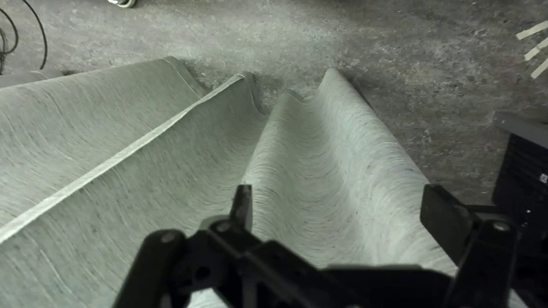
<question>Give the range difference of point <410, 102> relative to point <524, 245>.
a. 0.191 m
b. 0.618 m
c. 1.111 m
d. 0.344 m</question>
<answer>c</answer>
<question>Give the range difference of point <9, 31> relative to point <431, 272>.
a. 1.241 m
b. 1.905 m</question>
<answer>a</answer>
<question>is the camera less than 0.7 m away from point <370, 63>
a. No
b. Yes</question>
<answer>a</answer>
